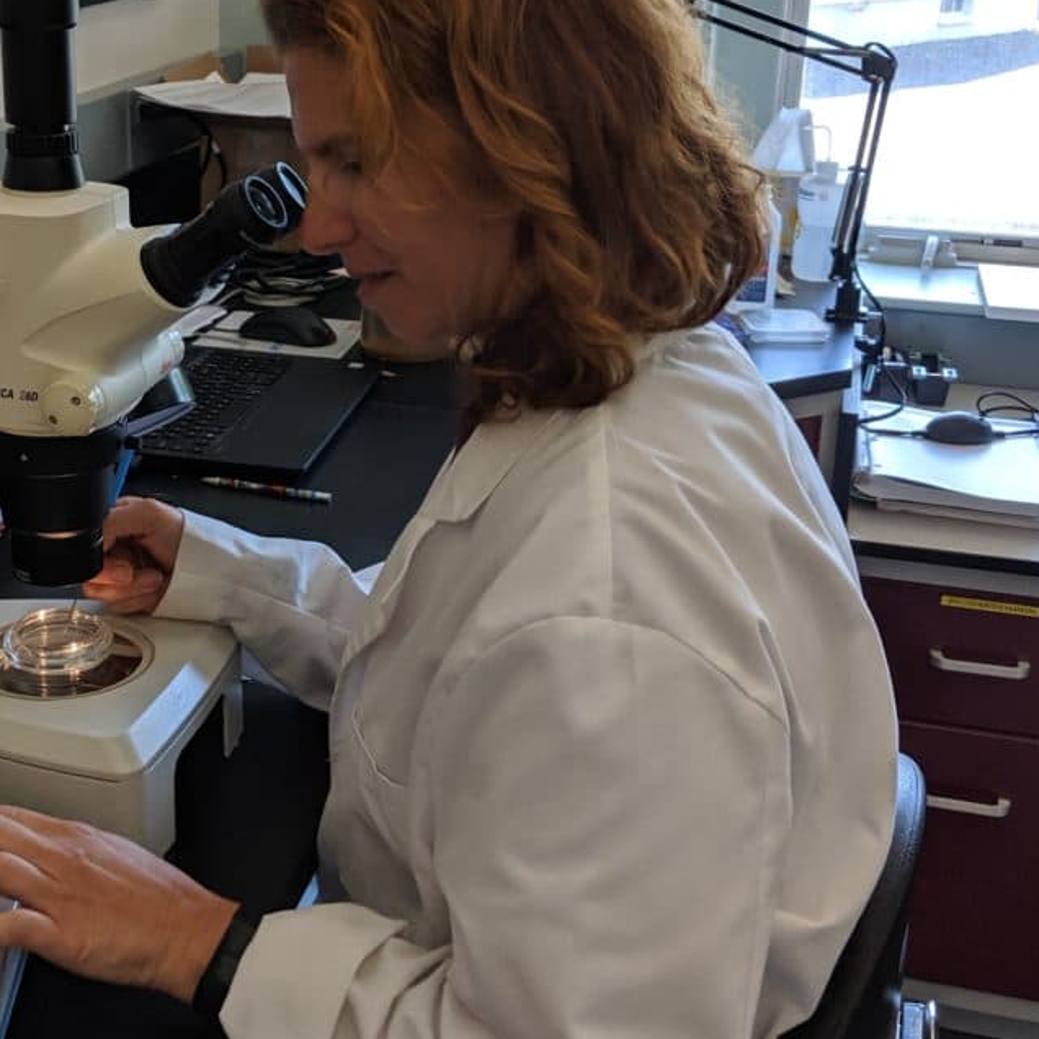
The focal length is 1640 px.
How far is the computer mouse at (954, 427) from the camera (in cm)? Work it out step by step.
Edge pixels: (922, 430), (995, 429)
Real span: about 10.4 cm
Span in the image = sqrt((995 - 922)^2 + (430 - 429)^2) = 73 px
Distance = focal length * real span / span in the image = 1640 * 10.4 / 73 = 233.6 cm
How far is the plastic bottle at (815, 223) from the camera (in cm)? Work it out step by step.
Edge pixels: (826, 162), (807, 284)
Real span: about 19.4 cm
Span in the image = sqrt((826 - 807)^2 + (284 - 162)^2) = 123 px
Distance = focal length * real span / span in the image = 1640 * 19.4 / 123 = 258.7 cm
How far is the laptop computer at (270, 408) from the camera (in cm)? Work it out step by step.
Edge pixels: (139, 461), (373, 370)
Real span: about 27.7 cm
Span in the image = sqrt((373 - 139)^2 + (461 - 370)^2) = 251 px
Distance = focal length * real span / span in the image = 1640 * 27.7 / 251 = 181.0 cm
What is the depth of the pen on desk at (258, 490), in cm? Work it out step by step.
Edge pixels: (199, 482), (332, 501)
Real span: about 13.4 cm
Span in the image = sqrt((332 - 199)^2 + (501 - 482)^2) = 134 px
Distance = focal length * real span / span in the image = 1640 * 13.4 / 134 = 164.0 cm
